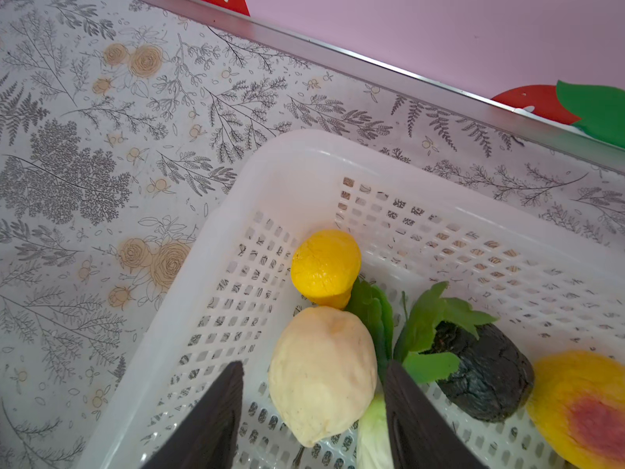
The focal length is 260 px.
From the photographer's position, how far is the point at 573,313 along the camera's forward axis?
0.523 ft

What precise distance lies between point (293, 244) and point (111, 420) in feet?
0.448

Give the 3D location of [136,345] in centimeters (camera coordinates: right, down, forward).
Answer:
(-15.9, 9.3, 24.0)

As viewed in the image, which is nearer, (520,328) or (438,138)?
(520,328)

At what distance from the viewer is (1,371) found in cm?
24.7

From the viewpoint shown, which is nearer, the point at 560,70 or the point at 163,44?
the point at 560,70

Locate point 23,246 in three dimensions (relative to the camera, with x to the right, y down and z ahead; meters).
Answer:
(-0.293, 0.011, 0.267)

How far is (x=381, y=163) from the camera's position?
5.43 inches

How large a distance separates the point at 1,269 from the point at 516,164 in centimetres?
50.7

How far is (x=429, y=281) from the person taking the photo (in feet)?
0.699

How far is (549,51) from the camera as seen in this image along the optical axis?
208 millimetres

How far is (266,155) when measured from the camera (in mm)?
143

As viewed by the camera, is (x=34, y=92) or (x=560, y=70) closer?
(x=560, y=70)

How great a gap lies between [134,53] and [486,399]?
0.441m

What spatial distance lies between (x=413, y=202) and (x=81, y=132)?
350 millimetres

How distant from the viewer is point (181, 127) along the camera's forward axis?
0.275 meters

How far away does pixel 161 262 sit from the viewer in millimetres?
252
